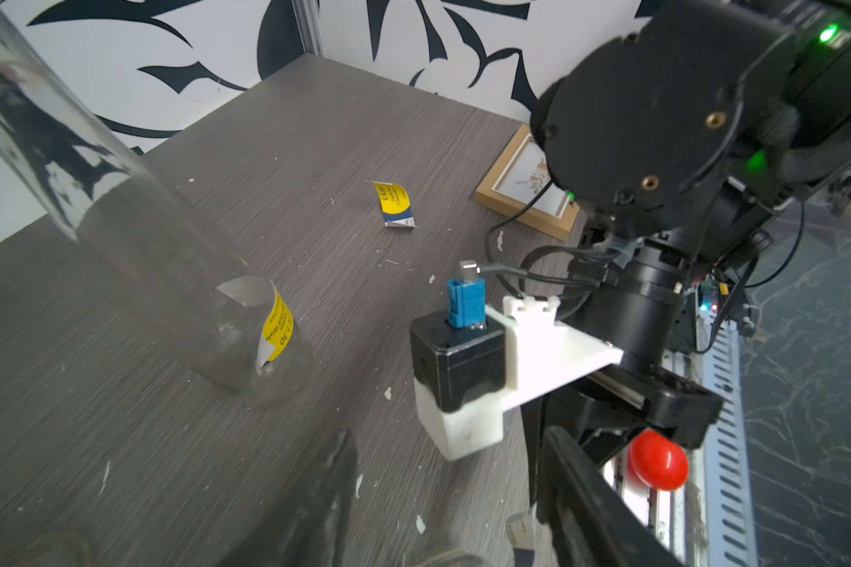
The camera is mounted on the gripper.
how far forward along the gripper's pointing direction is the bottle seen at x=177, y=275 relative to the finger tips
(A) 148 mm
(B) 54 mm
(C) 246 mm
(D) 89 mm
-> D
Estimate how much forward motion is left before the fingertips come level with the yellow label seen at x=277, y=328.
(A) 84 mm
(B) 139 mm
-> B
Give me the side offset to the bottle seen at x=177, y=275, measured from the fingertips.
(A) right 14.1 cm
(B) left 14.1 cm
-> B
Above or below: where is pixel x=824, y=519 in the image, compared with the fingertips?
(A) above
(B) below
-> B
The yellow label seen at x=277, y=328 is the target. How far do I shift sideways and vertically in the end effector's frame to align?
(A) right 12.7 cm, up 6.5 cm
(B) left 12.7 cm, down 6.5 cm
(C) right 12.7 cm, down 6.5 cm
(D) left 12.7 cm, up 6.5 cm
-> B
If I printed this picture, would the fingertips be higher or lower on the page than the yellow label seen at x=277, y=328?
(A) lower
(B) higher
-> A
